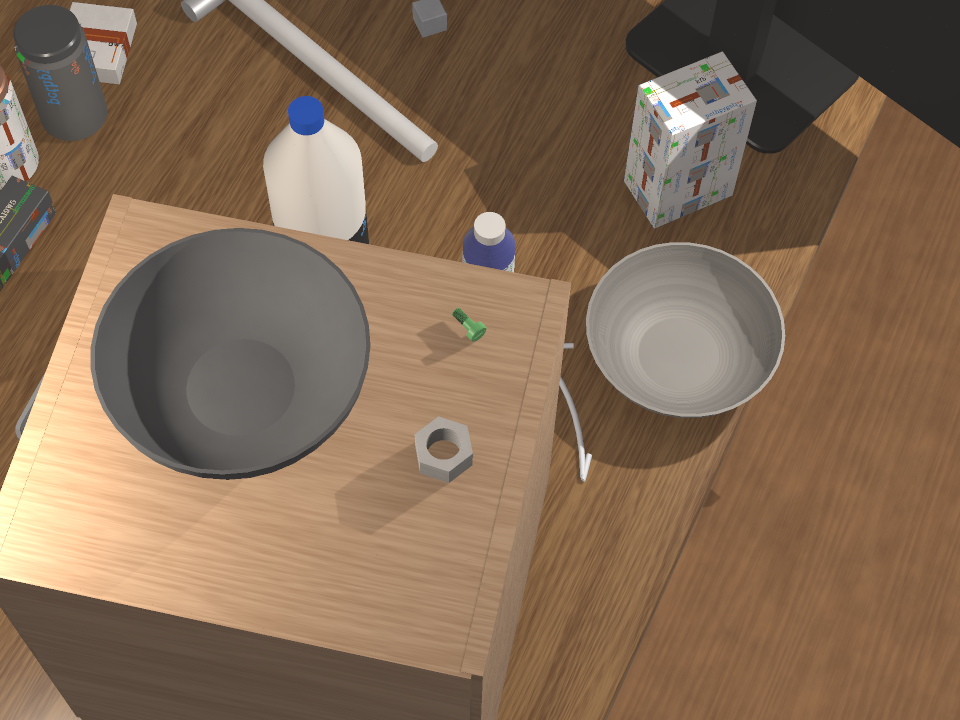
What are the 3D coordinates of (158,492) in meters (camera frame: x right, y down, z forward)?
(-0.231, 0.095, 1.236)

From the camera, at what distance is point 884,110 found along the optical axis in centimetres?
269.9

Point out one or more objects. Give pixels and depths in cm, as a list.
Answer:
- bolt (470,325): 129.0 cm
- bowl (685,329): 172.6 cm

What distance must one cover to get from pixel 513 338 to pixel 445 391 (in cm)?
6.8

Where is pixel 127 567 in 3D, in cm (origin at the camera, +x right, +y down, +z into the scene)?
(-24.7, 14.6, 120.9)

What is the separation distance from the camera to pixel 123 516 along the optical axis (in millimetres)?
1227

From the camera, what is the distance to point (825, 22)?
1736 millimetres

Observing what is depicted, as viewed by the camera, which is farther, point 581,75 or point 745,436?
point 745,436

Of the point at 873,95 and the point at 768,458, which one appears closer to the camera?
the point at 873,95

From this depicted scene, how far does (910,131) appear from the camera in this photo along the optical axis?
8.796ft

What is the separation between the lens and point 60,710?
5.059 feet

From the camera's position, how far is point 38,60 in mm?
1705

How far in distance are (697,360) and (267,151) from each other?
1.570 ft

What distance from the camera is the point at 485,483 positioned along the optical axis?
124.2 cm

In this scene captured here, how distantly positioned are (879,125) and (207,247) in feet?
5.46

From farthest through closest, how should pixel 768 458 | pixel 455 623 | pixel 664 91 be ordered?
pixel 768 458
pixel 664 91
pixel 455 623

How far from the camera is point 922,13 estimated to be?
1622mm

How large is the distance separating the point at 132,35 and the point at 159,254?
0.71 meters
